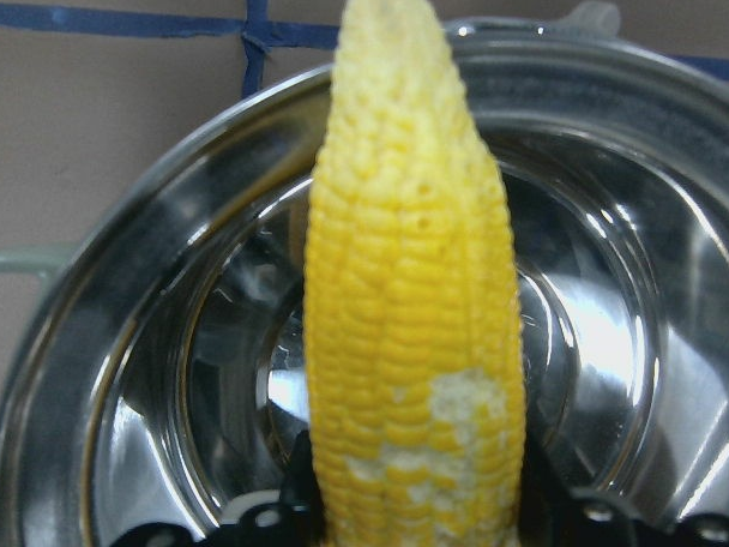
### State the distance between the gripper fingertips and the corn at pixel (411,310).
About 7.6 cm.

